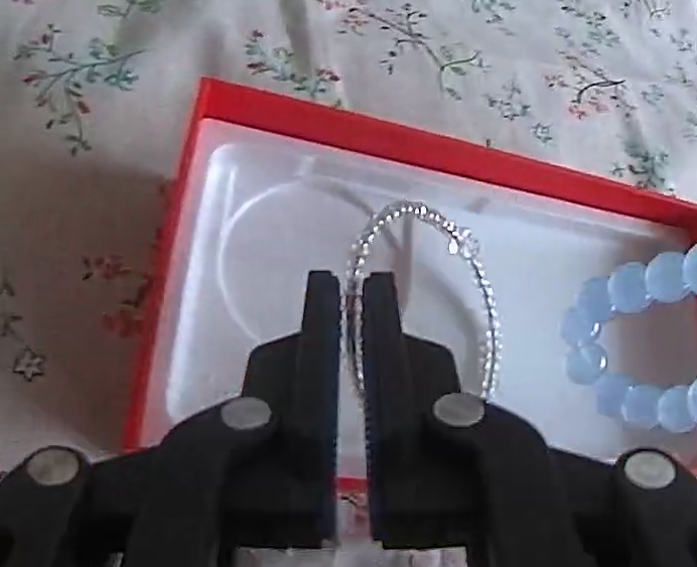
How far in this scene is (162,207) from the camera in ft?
0.611

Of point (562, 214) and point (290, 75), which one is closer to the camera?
point (562, 214)

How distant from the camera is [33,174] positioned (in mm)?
169

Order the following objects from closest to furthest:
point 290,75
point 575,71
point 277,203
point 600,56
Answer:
point 277,203
point 290,75
point 575,71
point 600,56

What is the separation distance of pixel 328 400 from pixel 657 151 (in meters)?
0.257

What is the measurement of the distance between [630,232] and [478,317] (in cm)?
6.7

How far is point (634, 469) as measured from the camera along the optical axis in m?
0.071

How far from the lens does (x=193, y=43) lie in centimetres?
20.3

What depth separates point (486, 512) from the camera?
0.216ft

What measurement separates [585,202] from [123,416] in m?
0.152

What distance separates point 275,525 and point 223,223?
0.093m

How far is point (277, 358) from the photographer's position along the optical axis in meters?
0.096

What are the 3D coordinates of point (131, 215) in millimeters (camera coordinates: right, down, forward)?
(-66, -19, 181)

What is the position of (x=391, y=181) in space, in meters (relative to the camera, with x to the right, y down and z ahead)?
(0.012, -0.028, 0.170)

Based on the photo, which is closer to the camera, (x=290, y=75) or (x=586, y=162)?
(x=290, y=75)

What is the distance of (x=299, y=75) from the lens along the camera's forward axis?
213 millimetres

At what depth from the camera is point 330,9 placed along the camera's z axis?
0.775 feet

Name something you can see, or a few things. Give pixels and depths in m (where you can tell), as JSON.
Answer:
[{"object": "light blue bead bracelet", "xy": [667, 291]}, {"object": "red box", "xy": [454, 161], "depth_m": 0.170}, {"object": "silver rhinestone bangle", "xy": [479, 287]}]
